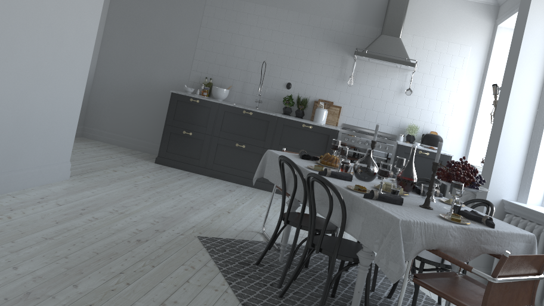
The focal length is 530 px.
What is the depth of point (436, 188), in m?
3.689
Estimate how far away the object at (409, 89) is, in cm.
739.3
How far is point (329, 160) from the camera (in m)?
4.365
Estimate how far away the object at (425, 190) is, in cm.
400.3
